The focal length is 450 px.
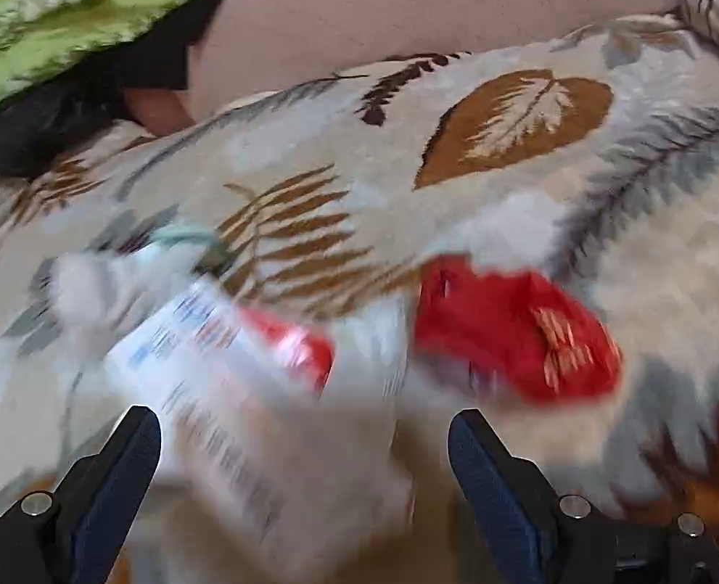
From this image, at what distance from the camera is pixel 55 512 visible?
0.062 m

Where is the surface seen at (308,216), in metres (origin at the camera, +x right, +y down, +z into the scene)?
(-0.030, -0.045, 0.260)

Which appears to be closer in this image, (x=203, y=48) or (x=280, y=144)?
(x=280, y=144)

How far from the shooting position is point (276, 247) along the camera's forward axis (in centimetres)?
25.0

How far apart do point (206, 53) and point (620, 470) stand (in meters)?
0.476

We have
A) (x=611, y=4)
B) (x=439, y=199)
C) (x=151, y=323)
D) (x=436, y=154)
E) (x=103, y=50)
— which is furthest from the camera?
(x=103, y=50)

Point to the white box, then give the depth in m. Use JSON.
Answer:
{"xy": [239, 387], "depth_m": 0.141}

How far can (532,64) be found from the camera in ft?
1.026

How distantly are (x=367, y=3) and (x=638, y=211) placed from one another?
30.6cm

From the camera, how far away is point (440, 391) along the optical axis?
6.88 inches

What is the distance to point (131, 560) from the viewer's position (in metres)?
0.154

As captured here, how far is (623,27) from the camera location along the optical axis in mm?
318

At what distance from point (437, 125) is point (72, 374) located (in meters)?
0.286

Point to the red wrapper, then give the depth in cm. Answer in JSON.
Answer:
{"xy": [516, 337], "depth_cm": 14.7}

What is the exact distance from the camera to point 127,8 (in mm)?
342

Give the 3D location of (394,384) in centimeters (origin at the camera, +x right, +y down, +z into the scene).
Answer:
(1.5, 3.8, 18.1)

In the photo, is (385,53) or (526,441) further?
(385,53)

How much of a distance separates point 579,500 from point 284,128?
335 mm

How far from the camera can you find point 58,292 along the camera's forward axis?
18.3 centimetres
